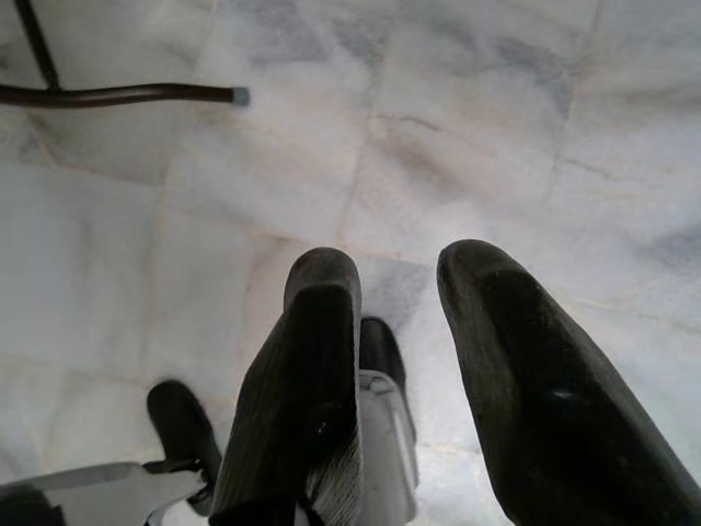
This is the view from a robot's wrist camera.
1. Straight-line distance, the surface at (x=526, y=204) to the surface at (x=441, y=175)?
128 millimetres
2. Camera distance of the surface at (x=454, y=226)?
638 millimetres
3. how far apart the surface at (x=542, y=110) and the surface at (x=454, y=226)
216 millimetres
